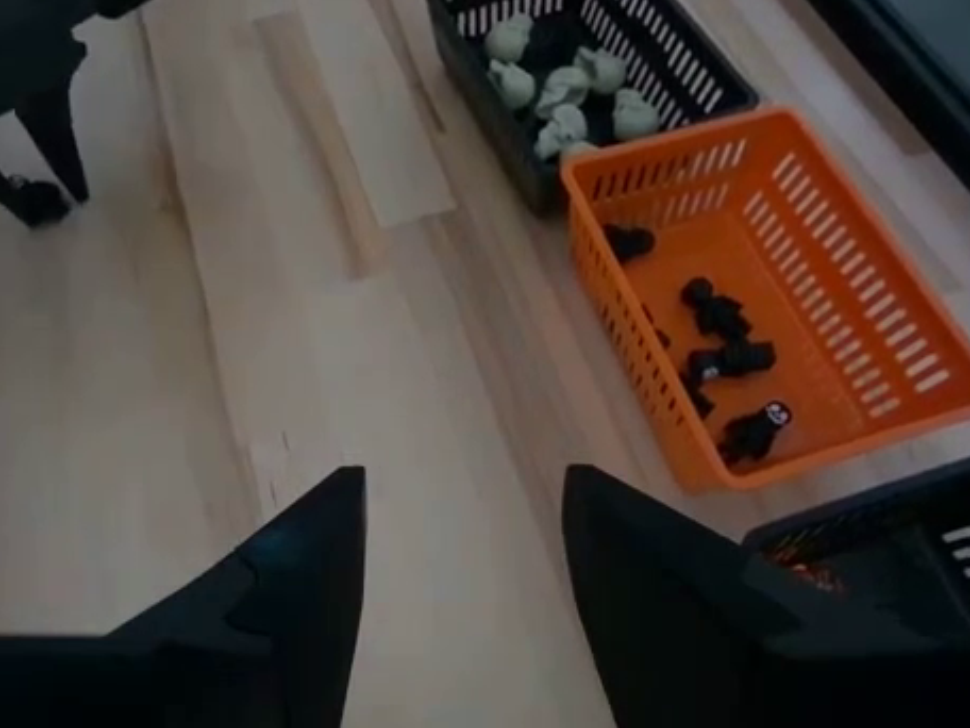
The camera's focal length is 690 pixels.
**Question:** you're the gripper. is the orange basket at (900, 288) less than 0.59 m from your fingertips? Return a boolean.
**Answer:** true

